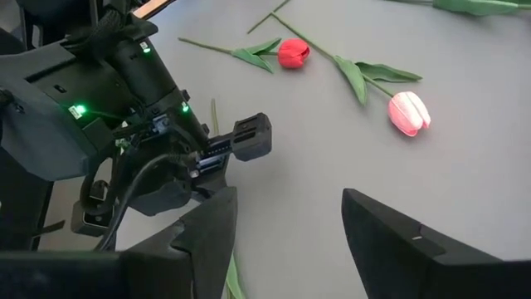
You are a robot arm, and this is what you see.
Compared with the green flower stem seen at (325,52), which side edge of the frame is the small pink bud seen at (410,117) farther from, right or left? -> left
To spot the leaf seen at (378,71) near the end of an edge-to-edge sweep of the photo, should the sweep begin at the right or left edge? -> left
Which would be the incorrect pick if the instruction was 'take the one on the left in this view', the small pink bud seen at (410,117) or the green flower stem seen at (325,52)? -> the small pink bud
To come at the leaf seen at (378,71) from its side facing away from the gripper, should you approach it from its right or left, in the camera's view? -> right
